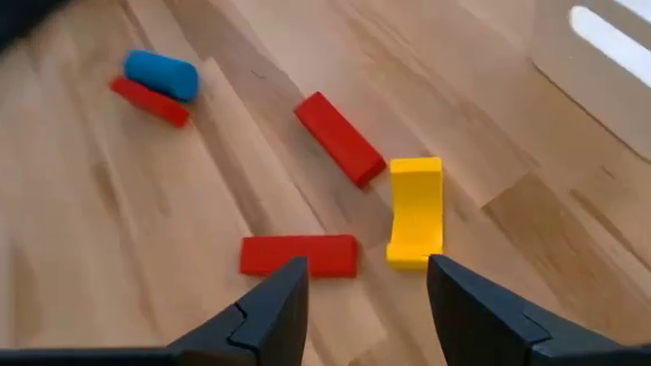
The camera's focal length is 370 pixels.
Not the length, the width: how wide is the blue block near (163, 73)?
It measures about 29 millimetres.

